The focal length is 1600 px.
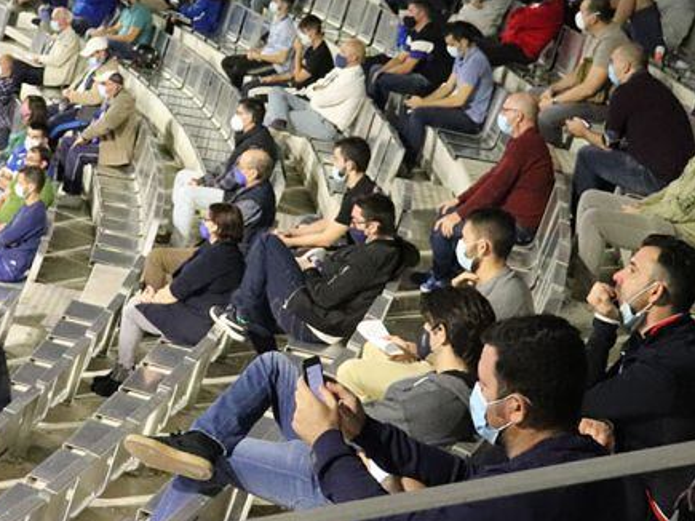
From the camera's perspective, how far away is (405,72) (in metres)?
10.7

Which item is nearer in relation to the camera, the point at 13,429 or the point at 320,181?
the point at 13,429

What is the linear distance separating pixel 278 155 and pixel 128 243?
1.08 meters

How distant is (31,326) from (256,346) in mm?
2231

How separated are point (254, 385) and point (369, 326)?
1.18m

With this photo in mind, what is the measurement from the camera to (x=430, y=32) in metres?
10.8

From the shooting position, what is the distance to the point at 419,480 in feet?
12.7

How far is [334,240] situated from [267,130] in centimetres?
218

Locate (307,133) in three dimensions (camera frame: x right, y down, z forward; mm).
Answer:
(-270, -860, 10840)

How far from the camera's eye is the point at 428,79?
1067 cm

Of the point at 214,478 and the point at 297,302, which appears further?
the point at 297,302

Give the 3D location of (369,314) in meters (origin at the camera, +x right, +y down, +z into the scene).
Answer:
(0.09, 0.23, 6.86)

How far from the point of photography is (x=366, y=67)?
36.7 ft

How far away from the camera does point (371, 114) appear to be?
10.5 m

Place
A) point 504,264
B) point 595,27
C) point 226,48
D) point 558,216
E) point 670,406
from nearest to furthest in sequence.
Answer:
point 670,406 < point 504,264 < point 558,216 < point 595,27 < point 226,48

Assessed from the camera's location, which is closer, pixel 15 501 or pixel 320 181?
pixel 15 501

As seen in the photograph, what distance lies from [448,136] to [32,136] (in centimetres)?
281

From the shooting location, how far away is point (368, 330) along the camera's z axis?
5931 millimetres

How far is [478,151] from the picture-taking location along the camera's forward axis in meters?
9.33

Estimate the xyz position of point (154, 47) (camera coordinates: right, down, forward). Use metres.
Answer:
(-1.74, -1.93, 14.34)

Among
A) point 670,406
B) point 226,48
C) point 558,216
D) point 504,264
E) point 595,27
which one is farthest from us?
point 226,48

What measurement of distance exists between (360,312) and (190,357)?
29.2 inches

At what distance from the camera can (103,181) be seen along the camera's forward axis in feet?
37.3
